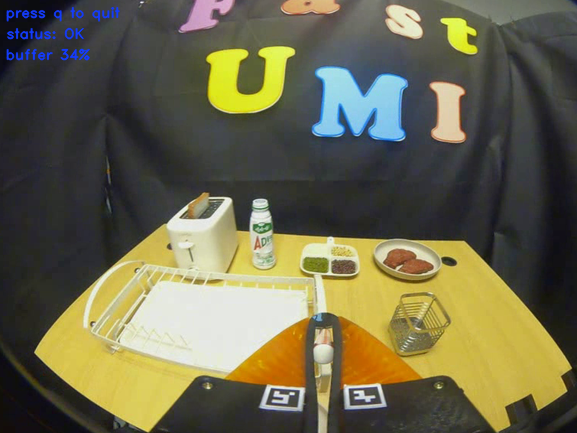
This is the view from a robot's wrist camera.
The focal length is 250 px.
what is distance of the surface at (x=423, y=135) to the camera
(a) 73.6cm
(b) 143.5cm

a

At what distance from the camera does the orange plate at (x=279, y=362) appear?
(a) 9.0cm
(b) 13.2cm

a

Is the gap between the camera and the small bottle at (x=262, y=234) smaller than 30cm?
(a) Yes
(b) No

b

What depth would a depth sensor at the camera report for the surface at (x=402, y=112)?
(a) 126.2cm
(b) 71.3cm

b

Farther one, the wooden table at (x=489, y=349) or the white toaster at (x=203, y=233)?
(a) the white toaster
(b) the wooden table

a

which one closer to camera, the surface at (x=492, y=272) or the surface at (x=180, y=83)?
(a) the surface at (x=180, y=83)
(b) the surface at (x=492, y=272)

b

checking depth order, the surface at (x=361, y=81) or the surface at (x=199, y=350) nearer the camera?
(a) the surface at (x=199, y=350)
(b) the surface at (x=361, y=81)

a

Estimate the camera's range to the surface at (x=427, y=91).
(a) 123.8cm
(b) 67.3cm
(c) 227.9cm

b

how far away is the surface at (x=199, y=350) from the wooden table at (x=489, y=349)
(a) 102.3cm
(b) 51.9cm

b

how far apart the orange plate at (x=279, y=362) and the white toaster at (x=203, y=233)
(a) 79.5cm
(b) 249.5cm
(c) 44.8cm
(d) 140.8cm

c

